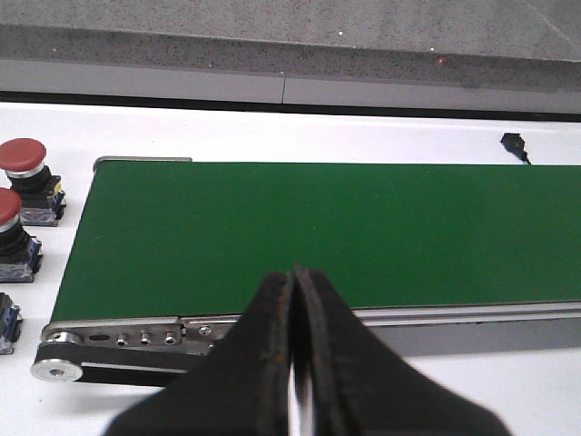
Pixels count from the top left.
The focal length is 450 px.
**Question:** Is it more than 15 centimeters from the camera to point (201, 393)?
**Answer:** No

**Question:** Give the depth of point (6, 401) relative to the camera. Round it.
**Answer:** 30 centimeters

**Question:** Depth estimate for point (164, 246), please. Round it.
**Answer:** 32 centimeters

**Question:** Depth of point (172, 408) from the viewer? Round it.
**Answer:** 6 centimeters

**Question:** What's the depth of point (505, 110) in this frame? Round it.
**Answer:** 62 centimeters

